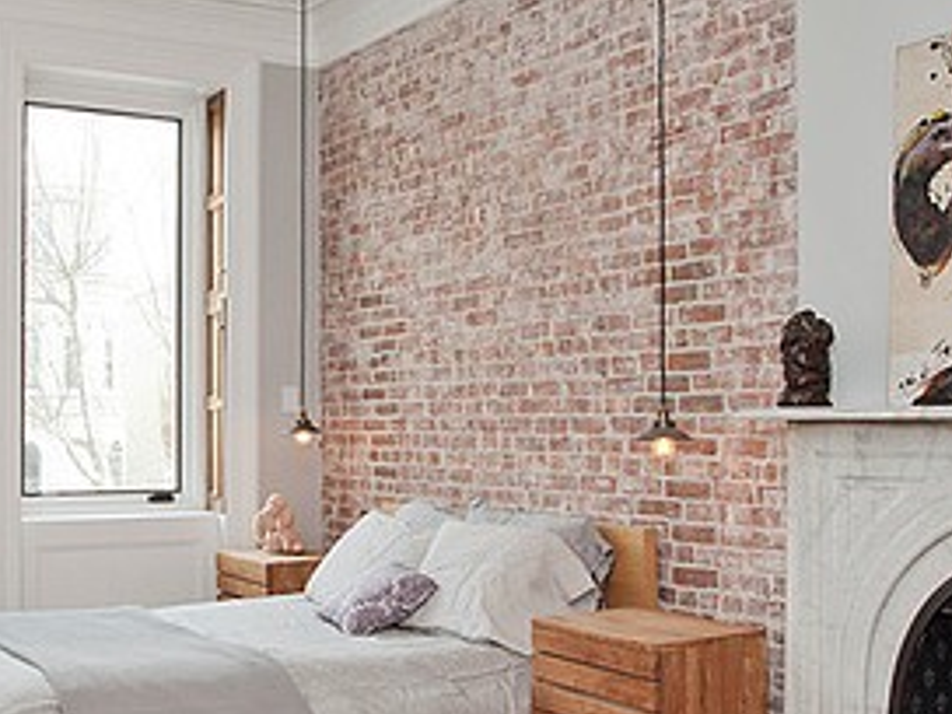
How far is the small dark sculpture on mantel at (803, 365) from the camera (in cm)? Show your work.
Endpoints: (808, 308), (803, 408)
Actual span ~ 27.1 cm
Span in pixels = sqrt((808 - 803)**2 + (408 - 308)**2) = 100 px
Focal length ~ 1380 px
Depth = focal length * actual span / span in pixels = 1380 * 27.1 / 100 = 374.0 cm
